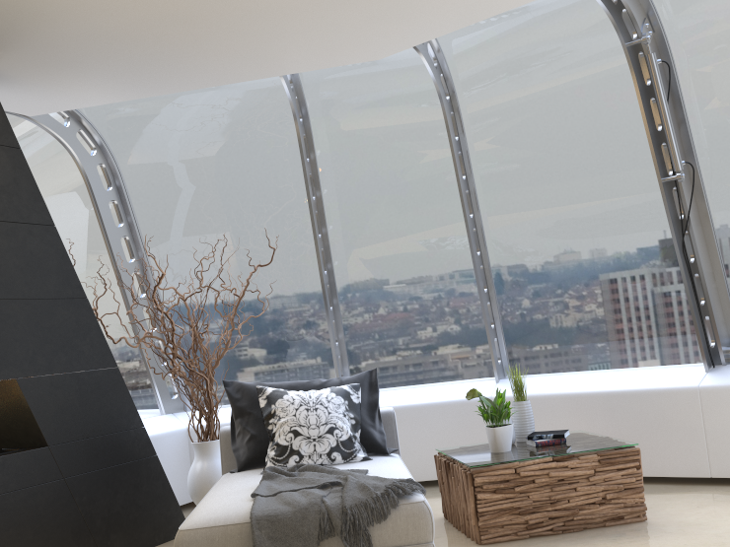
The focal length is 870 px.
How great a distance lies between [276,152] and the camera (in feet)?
22.4

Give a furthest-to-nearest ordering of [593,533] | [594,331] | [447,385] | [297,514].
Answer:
[447,385], [594,331], [593,533], [297,514]

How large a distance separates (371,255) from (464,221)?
78cm

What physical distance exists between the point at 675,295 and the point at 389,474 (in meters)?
2.64

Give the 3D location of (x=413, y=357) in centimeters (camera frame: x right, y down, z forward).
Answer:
(40, 68, 710)

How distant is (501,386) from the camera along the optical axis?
666 cm

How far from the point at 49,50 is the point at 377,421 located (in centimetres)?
288

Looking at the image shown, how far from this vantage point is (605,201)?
6114 mm

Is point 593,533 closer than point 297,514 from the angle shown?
No

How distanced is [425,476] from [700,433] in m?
2.03

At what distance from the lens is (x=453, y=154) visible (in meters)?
6.40

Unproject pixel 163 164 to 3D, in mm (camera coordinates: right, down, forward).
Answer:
(-1599, -868, 6929)

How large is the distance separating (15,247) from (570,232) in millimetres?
3741

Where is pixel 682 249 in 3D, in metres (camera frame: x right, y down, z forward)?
(2.03, -0.15, 5.62)

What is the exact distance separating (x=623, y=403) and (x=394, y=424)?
155cm

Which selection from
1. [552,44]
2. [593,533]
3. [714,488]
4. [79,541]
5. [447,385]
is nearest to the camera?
[593,533]

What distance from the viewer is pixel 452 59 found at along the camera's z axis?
6.29 metres

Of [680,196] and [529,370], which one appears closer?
[680,196]

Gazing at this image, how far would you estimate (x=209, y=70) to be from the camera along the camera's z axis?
211 inches

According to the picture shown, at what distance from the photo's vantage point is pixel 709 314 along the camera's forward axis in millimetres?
5847

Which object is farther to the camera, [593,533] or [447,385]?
[447,385]

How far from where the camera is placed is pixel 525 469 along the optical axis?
4.70 meters

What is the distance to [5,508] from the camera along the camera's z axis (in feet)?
15.0
